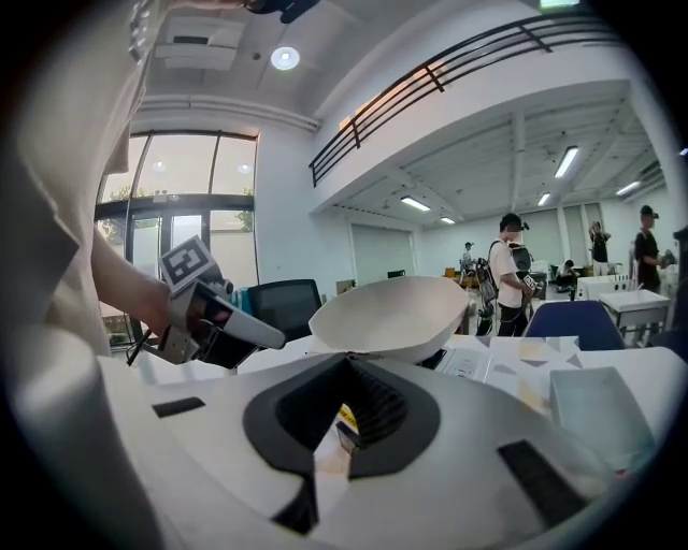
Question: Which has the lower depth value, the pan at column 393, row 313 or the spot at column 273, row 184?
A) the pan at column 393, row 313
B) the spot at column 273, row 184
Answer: A) the pan at column 393, row 313

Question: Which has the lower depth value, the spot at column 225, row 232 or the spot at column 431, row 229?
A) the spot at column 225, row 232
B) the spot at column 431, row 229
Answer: A) the spot at column 225, row 232

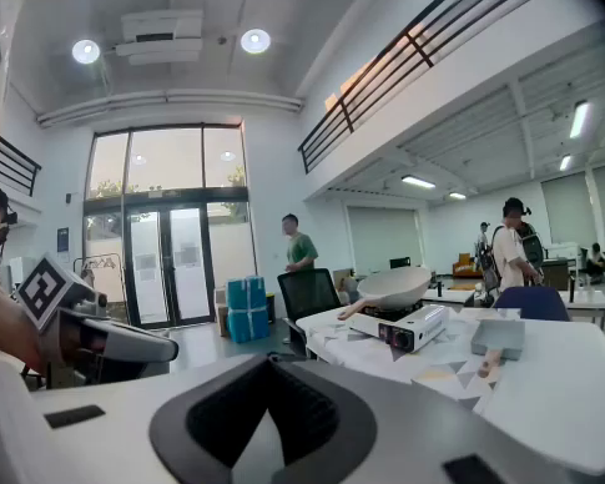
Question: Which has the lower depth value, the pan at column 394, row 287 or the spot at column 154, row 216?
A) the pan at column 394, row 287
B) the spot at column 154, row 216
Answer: A) the pan at column 394, row 287

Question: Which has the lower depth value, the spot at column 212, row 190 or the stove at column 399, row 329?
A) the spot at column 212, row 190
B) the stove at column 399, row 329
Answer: B) the stove at column 399, row 329

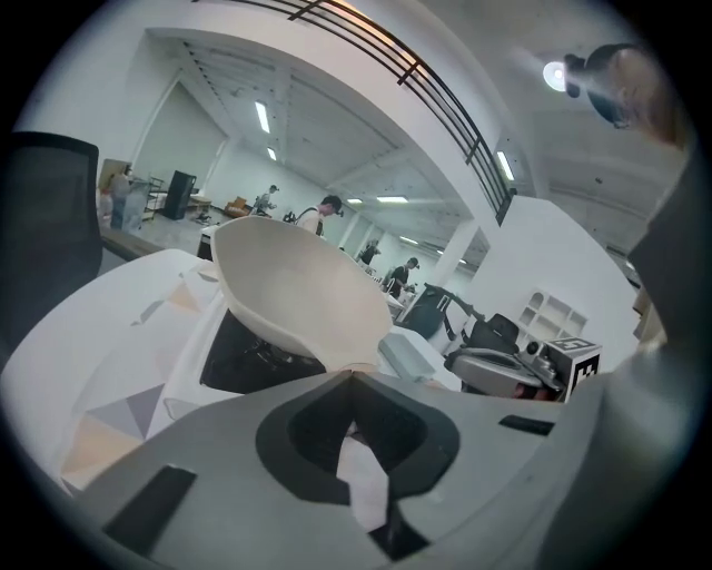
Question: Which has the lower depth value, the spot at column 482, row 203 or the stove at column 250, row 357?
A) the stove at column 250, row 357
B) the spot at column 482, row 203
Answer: A) the stove at column 250, row 357

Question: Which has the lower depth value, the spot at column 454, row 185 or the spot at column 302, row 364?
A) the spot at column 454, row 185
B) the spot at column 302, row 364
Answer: B) the spot at column 302, row 364

